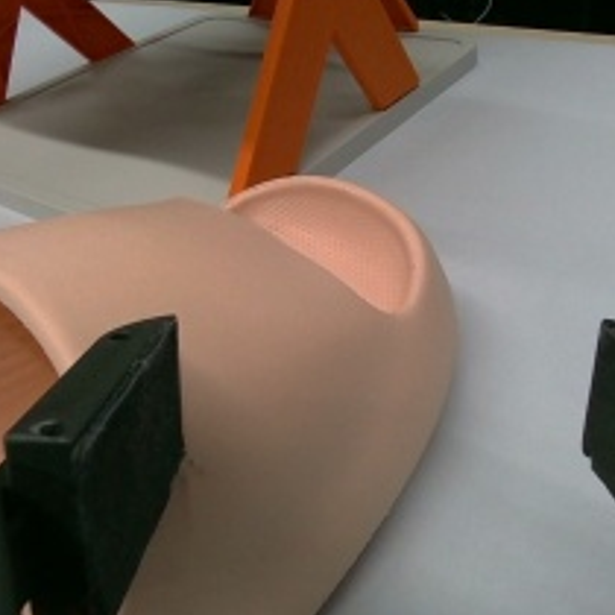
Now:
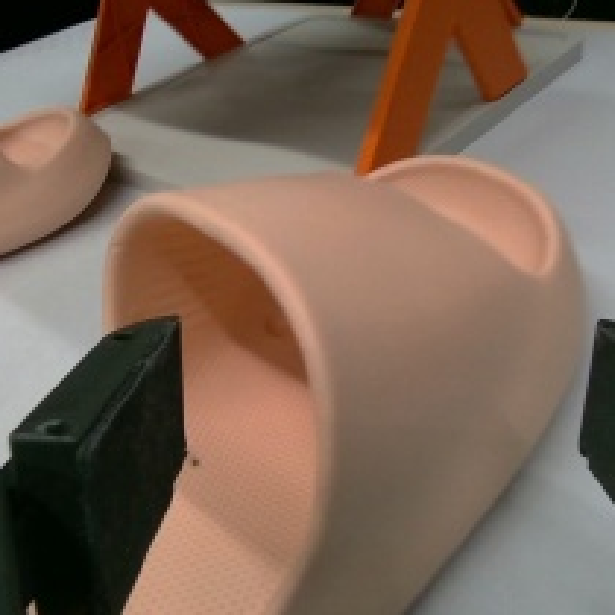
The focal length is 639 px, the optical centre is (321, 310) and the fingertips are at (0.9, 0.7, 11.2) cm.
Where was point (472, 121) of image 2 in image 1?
[362, 131]
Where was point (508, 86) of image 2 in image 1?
[398, 94]
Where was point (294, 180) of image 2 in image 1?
[126, 214]
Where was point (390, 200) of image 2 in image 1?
[238, 234]
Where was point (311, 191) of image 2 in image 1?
[140, 230]
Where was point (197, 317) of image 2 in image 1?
[30, 367]
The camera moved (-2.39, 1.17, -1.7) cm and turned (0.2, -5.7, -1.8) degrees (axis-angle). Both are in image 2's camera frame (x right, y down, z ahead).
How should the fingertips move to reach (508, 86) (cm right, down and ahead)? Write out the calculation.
Same point in image 1: (398, 94)
Lens distortion: small
With the camera's turn undone = (398, 94) rotated by (-0.2, 5.7, 1.8) degrees = (470, 96)
Disparity in x = 470 - 508 = -38 px
Pixels from centre = 470 - 321 = 149 px
Depth = (focal length · move right - pixels from centre · move ahead) / disparity = (639 · (-2.39) - 149 · (-1.7)) / (-38) = (-1527.21 - (-253.3)) / (-38) = -1273.91 / (-38) = 33.5 cm
Right of the camera = (x - centre x) · depth / focal length = (508 - 321) · 33.5 / 639 = 9.8 cm
Down from the camera = (y - centre y) · depth / focal length = (86 - 310) · 33.5 / 639 = -11.7 cm
Offset = (right, down, depth) - fingertips = (9.8, -11.7, 33.5) - (0.9, 0.7, 11.2) = (8.9, -12.4, 22.3) cm
Between the fingers? no
